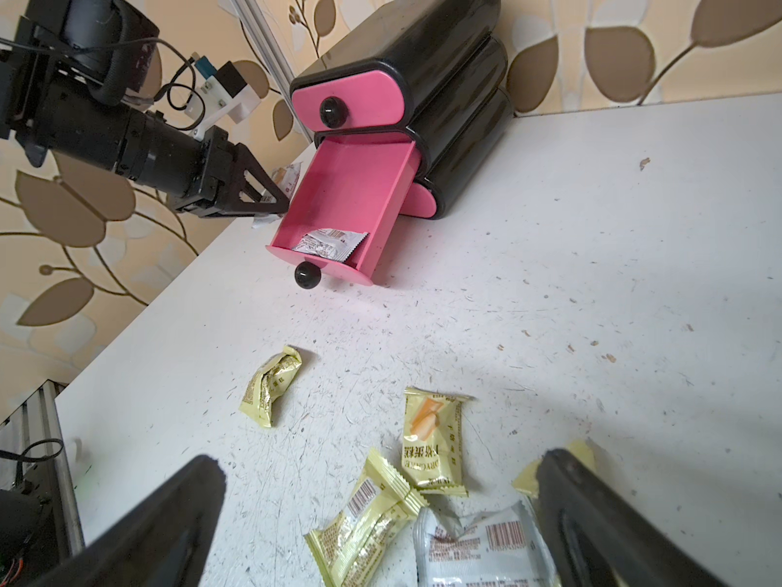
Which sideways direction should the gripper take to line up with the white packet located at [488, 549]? Right.
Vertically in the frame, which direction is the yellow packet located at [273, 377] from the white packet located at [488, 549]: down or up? Up.
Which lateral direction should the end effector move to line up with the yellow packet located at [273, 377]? Left.
